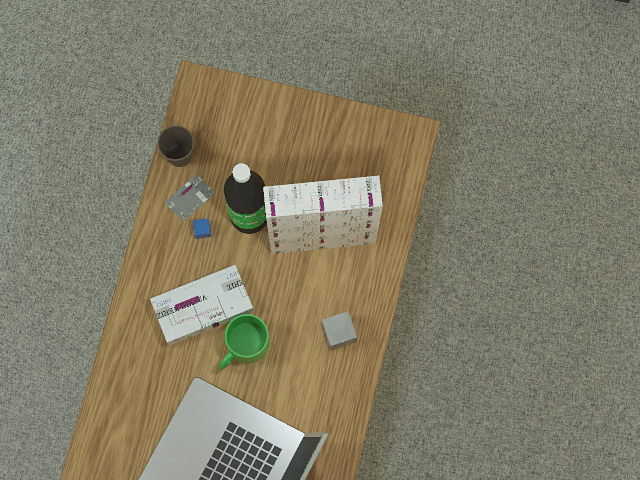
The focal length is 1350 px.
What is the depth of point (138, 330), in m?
2.59
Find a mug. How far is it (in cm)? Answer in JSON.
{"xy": [245, 340], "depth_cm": 257.9}
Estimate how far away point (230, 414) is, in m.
2.54
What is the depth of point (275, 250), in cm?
259.5
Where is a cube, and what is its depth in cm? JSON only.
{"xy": [202, 228], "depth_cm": 260.3}
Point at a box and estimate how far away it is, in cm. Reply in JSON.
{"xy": [201, 305], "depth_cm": 255.7}
